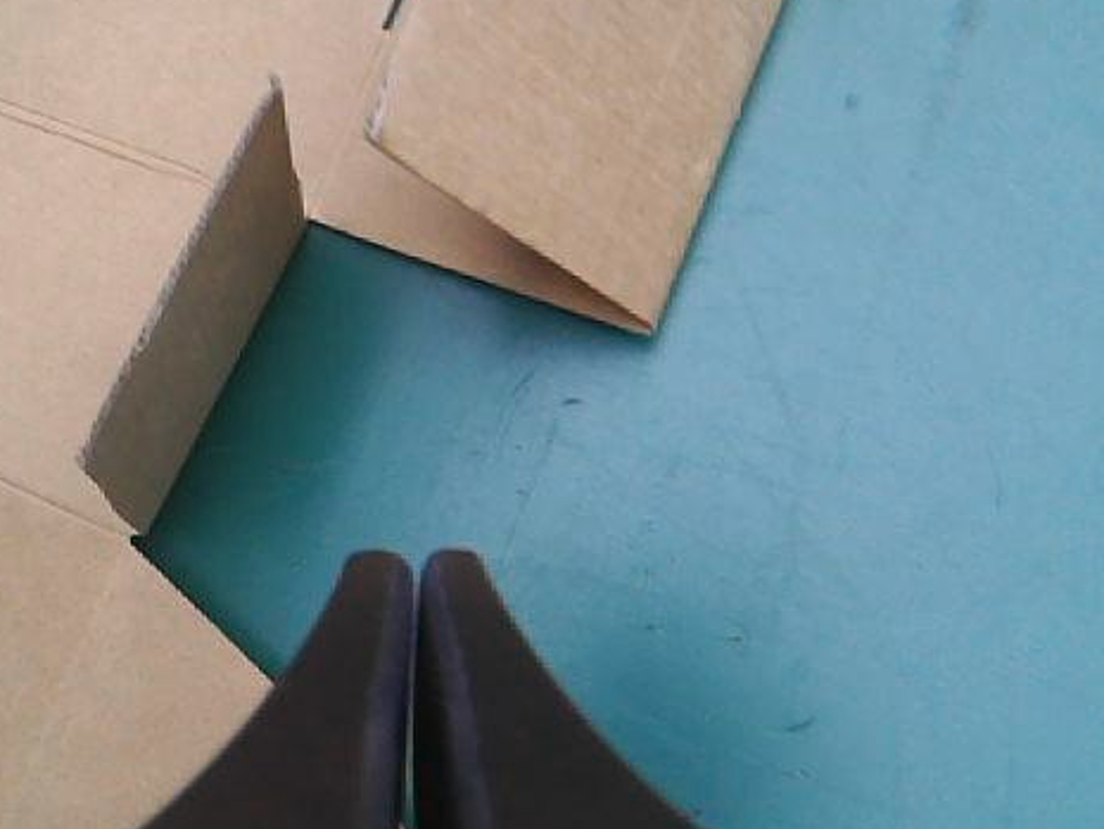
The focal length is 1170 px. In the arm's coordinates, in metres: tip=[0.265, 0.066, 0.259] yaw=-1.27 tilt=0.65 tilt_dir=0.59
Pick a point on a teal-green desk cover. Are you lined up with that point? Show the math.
Teal-green desk cover: pixel (825, 538)
Spot straight below the gripper: (550, 642)
Error right in the picture ≈ 0.066 m
Error up in the picture ≈ 0.026 m
Picture right, in the arm's axes = (cos(yaw), sin(yaw)) = (cos(-1.27), sin(-1.27)) = (0.296, -0.955)
Picture up, in the arm's axes = (-sin(yaw), cos(yaw)) = (0.955, 0.296)
Move = error right × picture right + error up × picture up = 0.066 × (0.296, -0.955) + 0.026 × (0.955, 0.296) = (0.044, -0.055) m
Goal = tip + move = (0.265, 0.066) + (0.044, -0.055) = (0.309, 0.011) m
Distance to move = √(0.044² + (-0.055)²) = 0.070 m
Lined up (within 0.02 m)? 0.070 ≥ 0.02, so no
